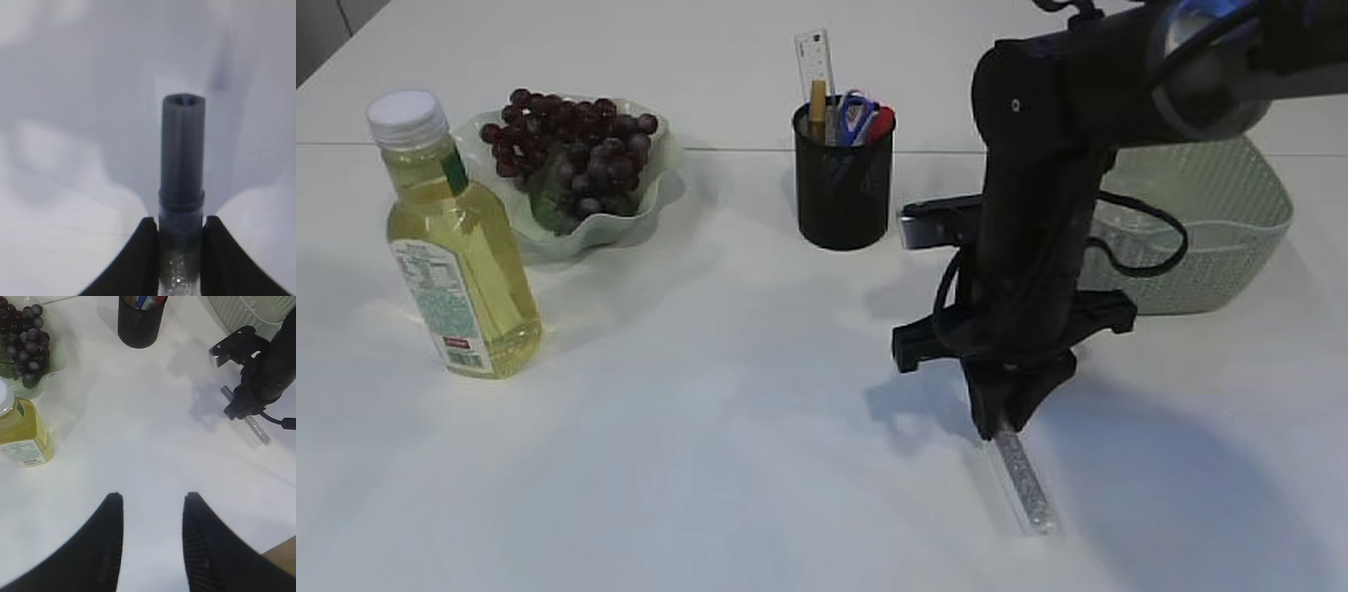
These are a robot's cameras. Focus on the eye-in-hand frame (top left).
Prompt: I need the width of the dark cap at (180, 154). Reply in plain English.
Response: Width-wise, the dark cap at (180, 154) comes in at 1.2 cm.

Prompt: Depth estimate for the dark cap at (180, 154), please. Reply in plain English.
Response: The distance from the camera to the dark cap at (180, 154) is 9.6 cm.

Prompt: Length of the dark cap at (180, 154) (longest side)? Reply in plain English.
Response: Physically, the dark cap at (180, 154) is about 3.5 cm in length.

